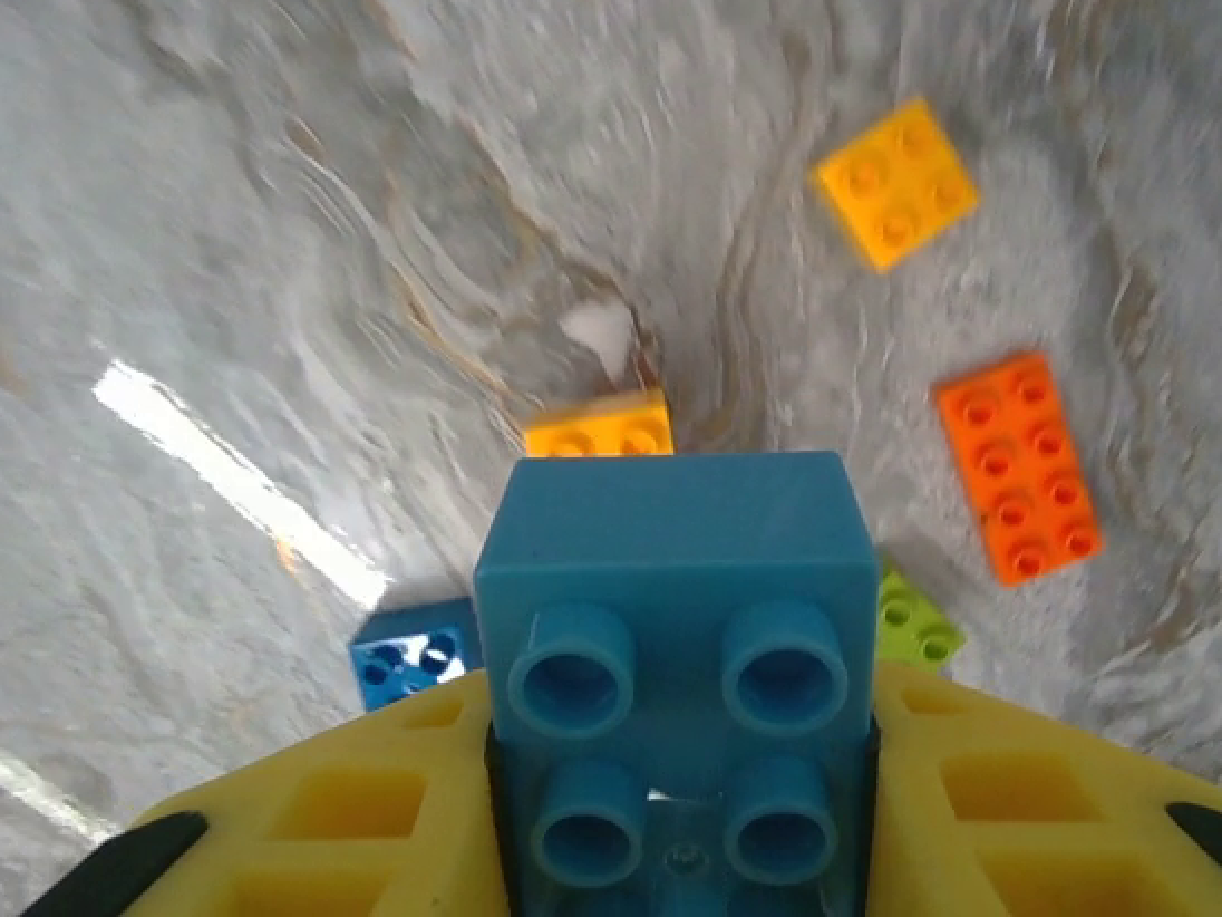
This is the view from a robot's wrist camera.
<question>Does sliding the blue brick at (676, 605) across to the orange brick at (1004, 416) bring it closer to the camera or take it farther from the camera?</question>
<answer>Farther.</answer>
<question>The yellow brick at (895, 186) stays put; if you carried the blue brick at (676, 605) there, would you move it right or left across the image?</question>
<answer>Right.</answer>
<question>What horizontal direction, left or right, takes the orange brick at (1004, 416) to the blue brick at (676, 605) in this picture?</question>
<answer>Left.</answer>
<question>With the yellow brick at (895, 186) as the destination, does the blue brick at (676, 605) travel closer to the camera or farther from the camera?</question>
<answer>Farther.</answer>
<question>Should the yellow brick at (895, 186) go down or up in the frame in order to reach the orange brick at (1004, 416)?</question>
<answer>Down.</answer>
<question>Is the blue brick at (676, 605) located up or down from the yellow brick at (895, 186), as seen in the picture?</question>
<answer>Down.</answer>
